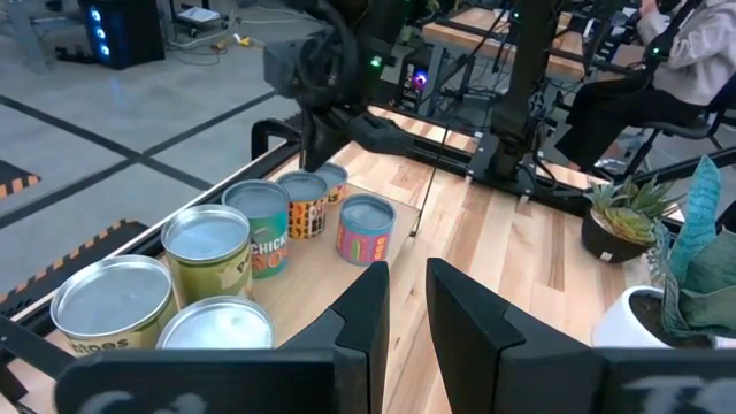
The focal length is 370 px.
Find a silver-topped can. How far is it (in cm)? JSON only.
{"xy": [205, 234], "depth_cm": 30.4}
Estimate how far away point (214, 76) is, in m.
3.261
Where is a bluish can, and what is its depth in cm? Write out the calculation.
Pixel: (366, 212)
Edges: (361, 265), (370, 194)
Apparent span = √((370 − 361)² + (265 − 194)²) = 72 px
Real span ≈ 8.4 cm
Depth = focal length × real span / apparent span = 370 × 8.4 / 72 = 43.2 cm
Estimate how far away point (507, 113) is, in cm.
62.0
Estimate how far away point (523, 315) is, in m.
0.070
